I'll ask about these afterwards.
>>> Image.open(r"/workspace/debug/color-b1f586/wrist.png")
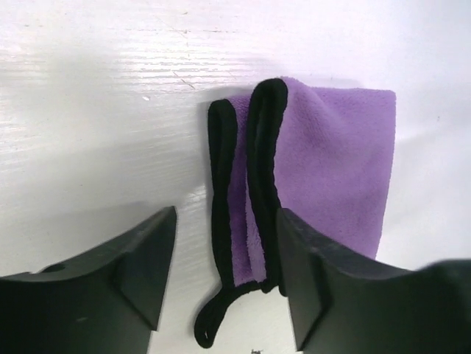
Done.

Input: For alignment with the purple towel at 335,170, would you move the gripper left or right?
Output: right
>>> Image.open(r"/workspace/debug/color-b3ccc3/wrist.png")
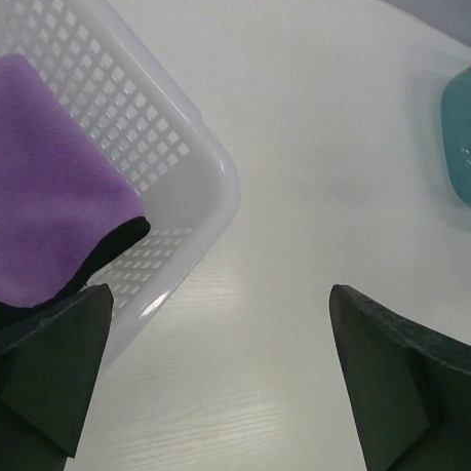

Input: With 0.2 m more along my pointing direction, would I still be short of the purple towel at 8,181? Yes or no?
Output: no
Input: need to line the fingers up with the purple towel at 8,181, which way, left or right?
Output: left
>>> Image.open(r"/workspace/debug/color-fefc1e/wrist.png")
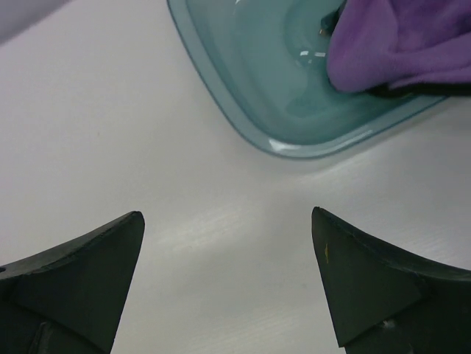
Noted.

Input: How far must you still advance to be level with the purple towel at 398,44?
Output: roughly 0.161 m
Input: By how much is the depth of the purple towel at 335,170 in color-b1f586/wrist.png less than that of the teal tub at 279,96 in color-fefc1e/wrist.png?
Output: 0.128 m
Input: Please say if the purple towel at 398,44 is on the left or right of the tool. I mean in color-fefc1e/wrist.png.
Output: right
